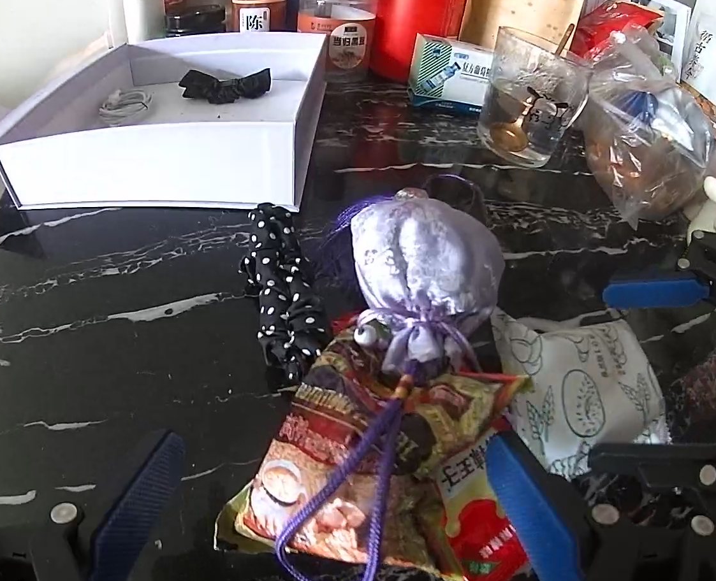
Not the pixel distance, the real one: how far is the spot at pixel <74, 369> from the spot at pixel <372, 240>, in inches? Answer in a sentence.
From the spot at pixel <74, 369> to the spot at pixel <372, 240> it is 6.9in.
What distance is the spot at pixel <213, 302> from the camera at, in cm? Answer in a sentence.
The distance from the camera to the spot at pixel <213, 302> is 21.4cm.
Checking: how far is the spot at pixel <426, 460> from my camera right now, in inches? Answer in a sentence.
From the lens, the spot at pixel <426, 460> is about 4.1in away.
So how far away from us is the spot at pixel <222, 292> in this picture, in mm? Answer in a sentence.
In camera coordinates, the spot at pixel <222, 292> has a depth of 219mm.
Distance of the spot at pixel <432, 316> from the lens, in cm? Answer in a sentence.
Looking through the camera, the spot at pixel <432, 316> is about 15.4cm away.
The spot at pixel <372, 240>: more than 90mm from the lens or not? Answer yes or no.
Yes
